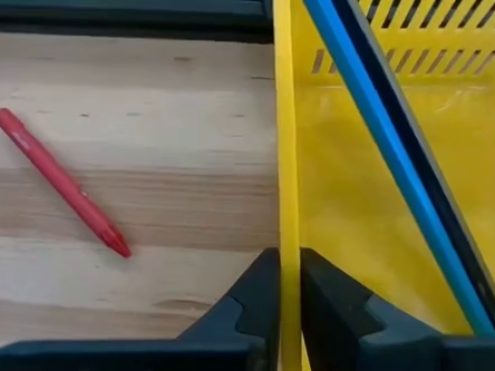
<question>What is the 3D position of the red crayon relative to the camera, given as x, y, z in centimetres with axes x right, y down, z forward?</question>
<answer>(-10.9, -3.5, 15.5)</answer>
